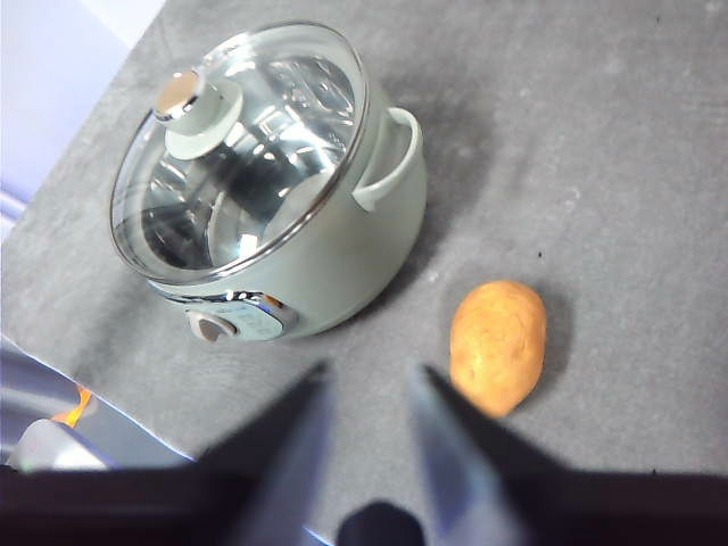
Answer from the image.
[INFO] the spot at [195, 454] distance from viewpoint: 45.9cm
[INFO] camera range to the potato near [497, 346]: 31.8cm
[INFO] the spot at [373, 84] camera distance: 37.0cm
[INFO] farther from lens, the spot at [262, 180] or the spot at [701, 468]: the spot at [262, 180]
